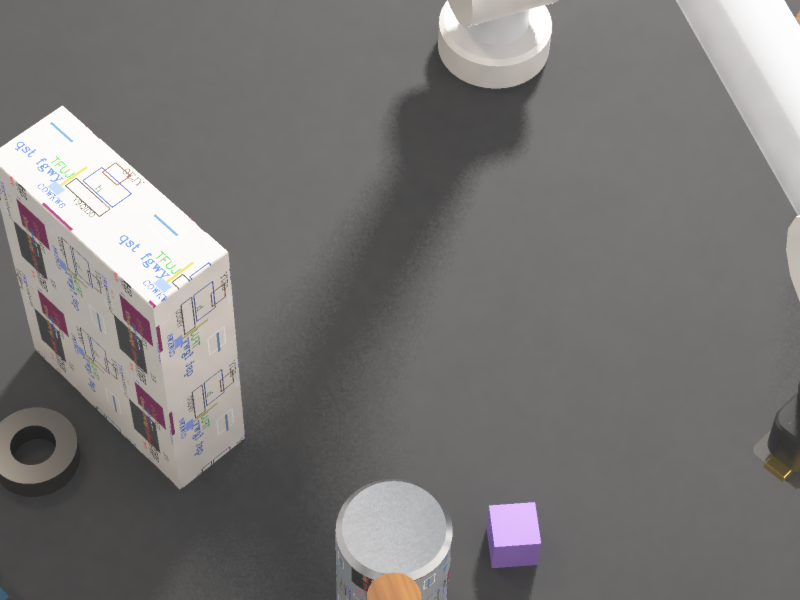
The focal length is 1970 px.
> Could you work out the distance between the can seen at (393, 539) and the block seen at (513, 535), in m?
~0.12 meters
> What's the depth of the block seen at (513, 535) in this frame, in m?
~1.33 meters
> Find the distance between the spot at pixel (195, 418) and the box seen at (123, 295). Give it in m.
~0.14 meters
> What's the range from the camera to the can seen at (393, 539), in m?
~1.24 meters
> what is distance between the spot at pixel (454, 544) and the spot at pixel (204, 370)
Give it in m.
~0.22 meters
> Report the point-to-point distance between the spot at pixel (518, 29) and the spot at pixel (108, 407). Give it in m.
~0.45 meters
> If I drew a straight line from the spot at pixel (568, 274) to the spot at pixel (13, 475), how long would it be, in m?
~0.44 meters
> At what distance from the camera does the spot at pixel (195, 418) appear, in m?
~1.33 meters
